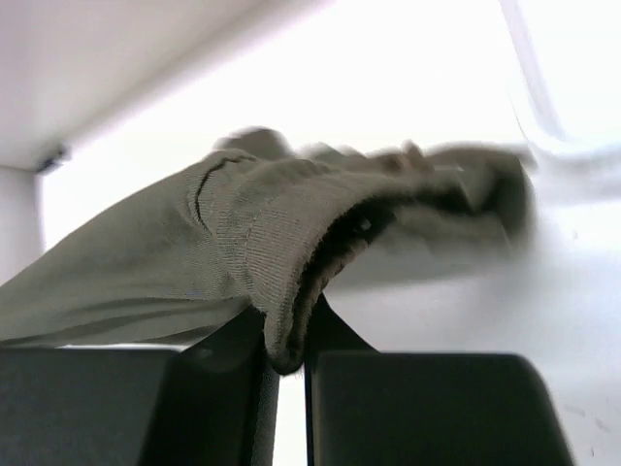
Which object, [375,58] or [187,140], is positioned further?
[187,140]

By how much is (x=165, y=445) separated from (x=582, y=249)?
416 millimetres

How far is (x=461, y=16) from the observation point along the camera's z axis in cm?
41.9

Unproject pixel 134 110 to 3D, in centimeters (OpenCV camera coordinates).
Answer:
(-32.1, -23.4, 68.6)

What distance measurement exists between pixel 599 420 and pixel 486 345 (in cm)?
10.8

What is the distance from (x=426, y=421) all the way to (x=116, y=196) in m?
0.774

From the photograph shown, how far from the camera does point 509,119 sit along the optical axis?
0.389 meters

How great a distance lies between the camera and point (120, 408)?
3.0 centimetres

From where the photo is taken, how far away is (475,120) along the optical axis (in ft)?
1.330

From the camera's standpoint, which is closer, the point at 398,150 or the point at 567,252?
the point at 567,252

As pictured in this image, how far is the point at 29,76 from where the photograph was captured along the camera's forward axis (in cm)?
55.5

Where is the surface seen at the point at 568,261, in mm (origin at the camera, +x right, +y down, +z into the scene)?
(245, 22, 358)

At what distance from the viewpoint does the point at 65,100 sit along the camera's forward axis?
2.057ft

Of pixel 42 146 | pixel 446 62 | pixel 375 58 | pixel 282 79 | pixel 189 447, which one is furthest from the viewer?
pixel 42 146

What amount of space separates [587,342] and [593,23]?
0.976 feet

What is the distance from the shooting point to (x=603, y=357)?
13.42 inches

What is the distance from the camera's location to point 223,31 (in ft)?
1.801
